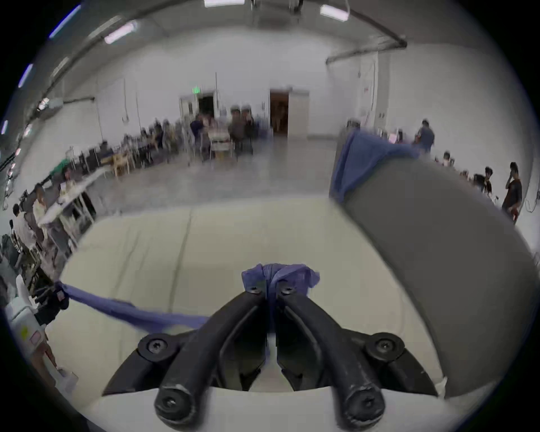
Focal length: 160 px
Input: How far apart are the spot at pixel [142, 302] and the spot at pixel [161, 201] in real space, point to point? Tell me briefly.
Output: That's roughly 2.16m.
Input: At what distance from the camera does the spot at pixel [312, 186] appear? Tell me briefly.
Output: It's roughly 2.57m from the lens.
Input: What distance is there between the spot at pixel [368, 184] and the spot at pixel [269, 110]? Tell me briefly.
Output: ~6.39m
